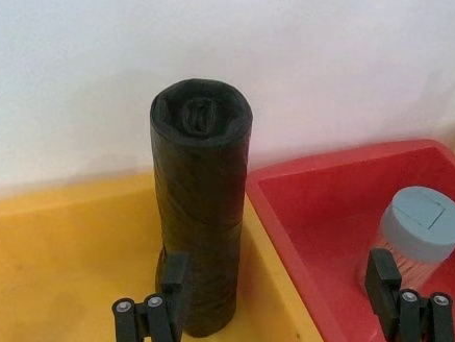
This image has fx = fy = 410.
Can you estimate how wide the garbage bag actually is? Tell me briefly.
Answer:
4.1 cm, roughly.
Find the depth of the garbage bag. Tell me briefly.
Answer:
Close to 18.8 cm.
